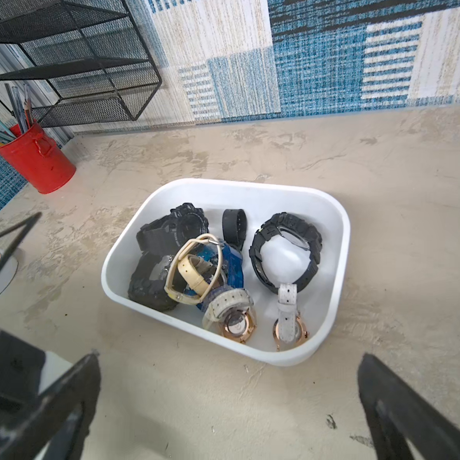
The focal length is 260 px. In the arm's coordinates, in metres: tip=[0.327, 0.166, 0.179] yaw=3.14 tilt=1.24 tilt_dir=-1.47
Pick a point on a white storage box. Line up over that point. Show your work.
White storage box: pixel (263, 200)
Going straight down, the gripper lands at: (289, 439)
Offset right in the image ≈ 0.008 m (measured in the arm's xy plane; from this camera angle, the point appears left of the landing spot)
Offset up in the image ≈ 0.206 m
Image right, in the arm's axes = (cos(yaw), sin(yaw)) = (cos(3.14), sin(3.14)) = (-1.000, 0.002)
Image up, in the arm's axes = (-sin(yaw), cos(yaw)) = (-0.002, -1.000)
Move = offset right · image right + offset up · image up = 0.008 · (-1.000, 0.002) + 0.206 · (-0.002, -1.000) = (-0.008, -0.206) m
Goal = tip + move = (0.327, 0.166) + (-0.008, -0.206) = (0.319, -0.040) m
Length of the move = √((-0.008)² + (-0.206)²) = 0.206 m
Lined up to begin with (within 0.02 m)? 0.206 ≥ 0.02, so no
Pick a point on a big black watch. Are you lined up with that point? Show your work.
Big black watch: pixel (162, 235)
Going straight down, the gripper lands at: (289, 439)
Offset right in the image ≈ -0.100 m
Offset up in the image ≈ 0.156 m
Image right, in the arm's axes = (cos(yaw), sin(yaw)) = (cos(3.14), sin(3.14)) = (-1.000, 0.002)
Image up, in the arm's axes = (-sin(yaw), cos(yaw)) = (-0.002, -1.000)
Move = offset right · image right + offset up · image up = -0.100 · (-1.000, 0.002) + 0.156 · (-0.002, -1.000) = (0.100, -0.156) m
Goal = tip + move = (0.327, 0.166) + (0.100, -0.156) = (0.427, 0.010) m
Length of the move = √(0.100² + (-0.156)²) = 0.185 m
Lined up (within 0.02 m)? 0.185 ≥ 0.02, so no
